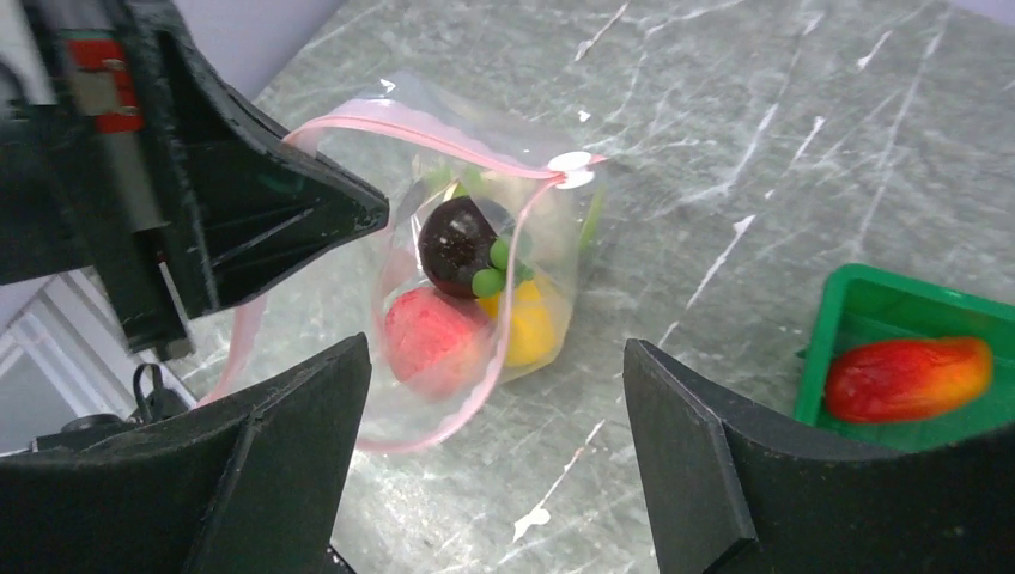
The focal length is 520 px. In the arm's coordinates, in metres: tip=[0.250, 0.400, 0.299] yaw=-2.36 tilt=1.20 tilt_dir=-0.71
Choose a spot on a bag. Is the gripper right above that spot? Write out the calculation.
Bag: at (467, 272)
Where the gripper would land: (583, 420)
Offset right in the picture ~ -0.053 m
Offset up in the picture ~ 0.075 m
Picture right, in the arm's axes = (cos(yaw), sin(yaw)) = (cos(-2.36), sin(-2.36)) = (-0.710, -0.704)
Picture up, in the arm's axes = (-sin(yaw), cos(yaw)) = (0.704, -0.710)
Move = offset right * picture right + offset up * picture up = -0.053 * (-0.710, -0.704) + 0.075 * (0.704, -0.710) = (0.090, -0.016) m
New position = tip + move = (0.250, 0.400) + (0.090, -0.016) = (0.340, 0.384) m
Distance to move = sqrt(0.090**2 + (-0.016)**2) = 0.091 m
Lined up (within 0.02 m)? 0.091 >= 0.02, so no
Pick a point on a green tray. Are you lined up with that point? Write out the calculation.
Green tray: at (882, 305)
Where the gripper would land: (583, 420)
Offset right in the picture ~ 0.220 m
Offset up in the picture ~ 0.074 m
Picture right, in the arm's axes = (cos(yaw), sin(yaw)) = (cos(-2.36), sin(-2.36)) = (-0.710, -0.704)
Picture up, in the arm's axes = (-sin(yaw), cos(yaw)) = (0.704, -0.710)
Move = offset right * picture right + offset up * picture up = 0.220 * (-0.710, -0.704) + 0.074 * (0.704, -0.710) = (-0.104, -0.207) m
New position = tip + move = (0.250, 0.400) + (-0.104, -0.207) = (0.146, 0.193) m
Distance to move = sqrt((-0.104)**2 + (-0.207)**2) = 0.232 m
Lined up (within 0.02 m)? 0.232 >= 0.02, so no
